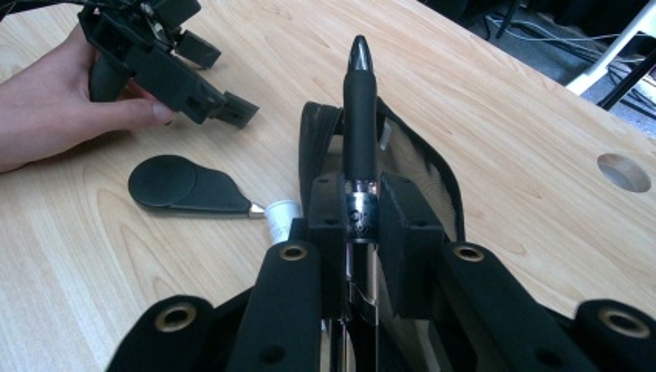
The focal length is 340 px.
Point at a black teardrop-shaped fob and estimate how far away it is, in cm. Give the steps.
Location: (172, 185)
Edge pixels: (129, 178), (236, 189)
Apparent span = √((236 - 129)² + (189 - 178)²) = 108 px
Real span ≈ 7.6 cm
Depth = focal length · real span / apparent span = 340 · 7.6 / 108 = 23.9 cm
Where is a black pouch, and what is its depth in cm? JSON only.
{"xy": [319, 124], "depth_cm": 22.3}
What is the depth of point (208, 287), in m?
0.22
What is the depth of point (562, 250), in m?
0.27
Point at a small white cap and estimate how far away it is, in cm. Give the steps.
Location: (283, 211)
Edge pixels: (269, 224), (299, 216)
Apparent span = √((299 - 269)² + (224 - 216)²) = 31 px
Real span ≈ 2.1 cm
Depth = focal length · real span / apparent span = 340 · 2.1 / 31 = 23.0 cm
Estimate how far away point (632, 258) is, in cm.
27.2
